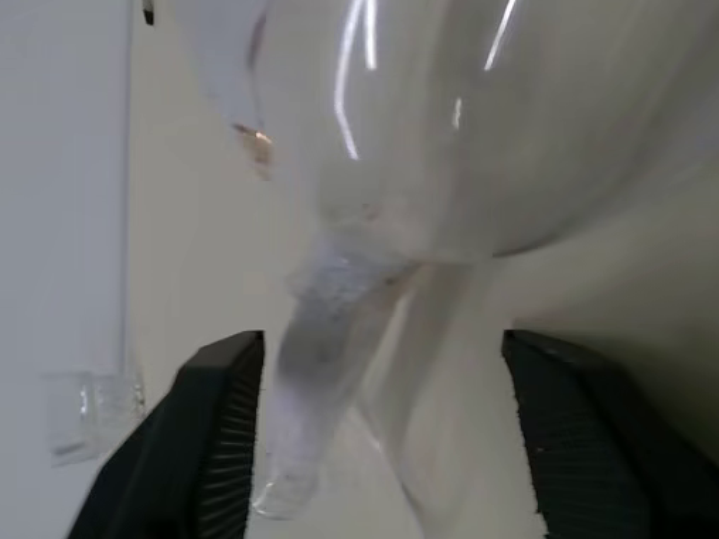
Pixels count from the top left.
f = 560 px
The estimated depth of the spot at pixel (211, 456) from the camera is 6.3 cm.
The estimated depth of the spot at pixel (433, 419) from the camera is 11.1 cm.
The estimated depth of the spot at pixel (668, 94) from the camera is 8.7 cm.
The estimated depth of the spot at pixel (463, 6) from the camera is 11.7 cm.
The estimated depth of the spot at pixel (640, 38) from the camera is 9.0 cm.
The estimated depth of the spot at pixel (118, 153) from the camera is 49.9 cm.
